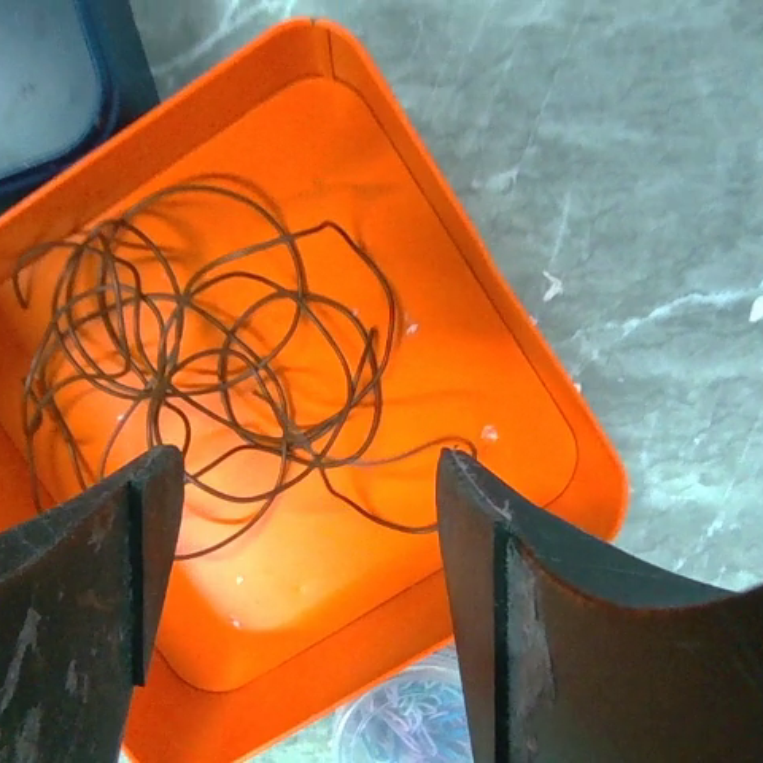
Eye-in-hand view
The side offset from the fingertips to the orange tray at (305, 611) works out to 0.006m left.
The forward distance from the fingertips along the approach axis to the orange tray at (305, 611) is 0.023m.
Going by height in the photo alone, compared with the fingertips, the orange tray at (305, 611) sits lower.
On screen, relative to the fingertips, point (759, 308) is higher.
